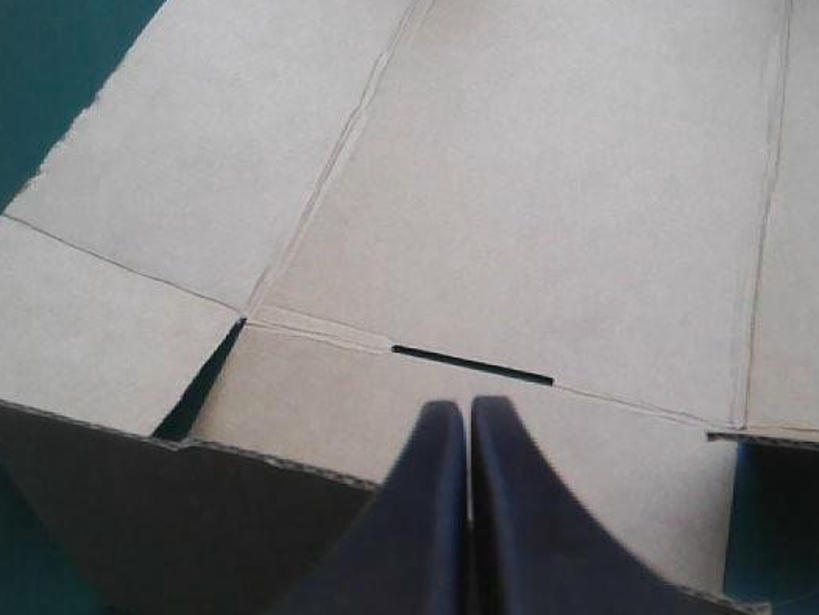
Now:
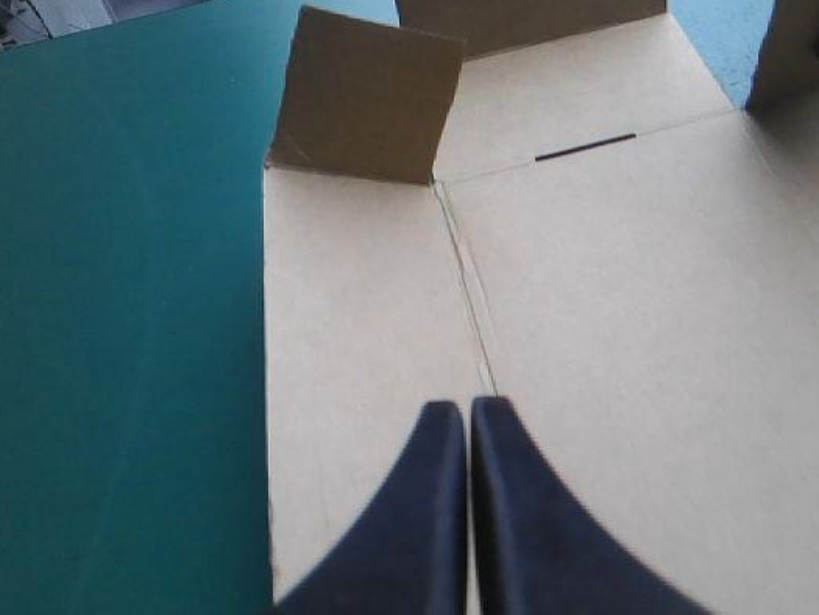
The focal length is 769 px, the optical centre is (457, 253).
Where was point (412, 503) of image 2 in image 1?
on the gripper
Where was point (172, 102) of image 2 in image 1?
out of view
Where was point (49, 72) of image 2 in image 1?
out of view
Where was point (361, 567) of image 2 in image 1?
on the gripper
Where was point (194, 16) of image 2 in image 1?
out of view
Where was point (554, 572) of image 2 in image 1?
on the gripper
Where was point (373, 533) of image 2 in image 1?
on the gripper
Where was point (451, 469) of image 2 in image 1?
on the gripper
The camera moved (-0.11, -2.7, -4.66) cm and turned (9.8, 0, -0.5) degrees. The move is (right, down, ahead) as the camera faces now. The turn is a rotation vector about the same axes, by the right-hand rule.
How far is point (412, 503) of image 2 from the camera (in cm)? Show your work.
Same point in image 1: it moves with the camera, so can't triangulate
Depth by eye: about 8.6 cm
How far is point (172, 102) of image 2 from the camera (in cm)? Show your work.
Same point in image 1: out of view, so can't triangulate
Depth by eye: about 58.5 cm
